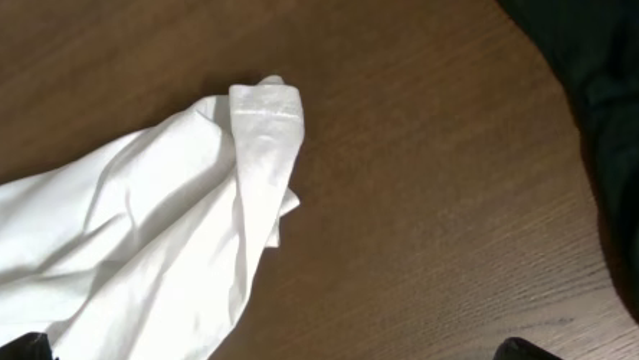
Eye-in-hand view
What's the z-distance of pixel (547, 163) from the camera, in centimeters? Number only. 32.5
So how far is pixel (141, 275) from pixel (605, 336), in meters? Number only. 0.297
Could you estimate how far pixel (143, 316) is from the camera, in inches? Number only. 11.2
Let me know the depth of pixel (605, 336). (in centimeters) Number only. 31.2
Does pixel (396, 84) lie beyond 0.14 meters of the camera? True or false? True
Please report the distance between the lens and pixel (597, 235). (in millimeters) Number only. 320
